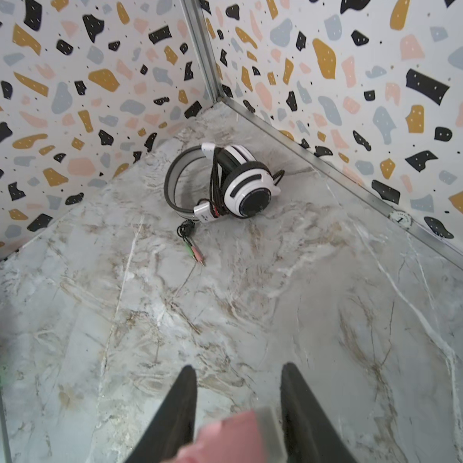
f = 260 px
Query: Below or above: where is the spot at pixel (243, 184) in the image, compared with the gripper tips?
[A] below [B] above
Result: B
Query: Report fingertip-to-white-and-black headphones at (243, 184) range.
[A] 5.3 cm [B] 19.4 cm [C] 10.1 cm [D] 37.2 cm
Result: D
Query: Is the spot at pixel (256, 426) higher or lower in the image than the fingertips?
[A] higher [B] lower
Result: B
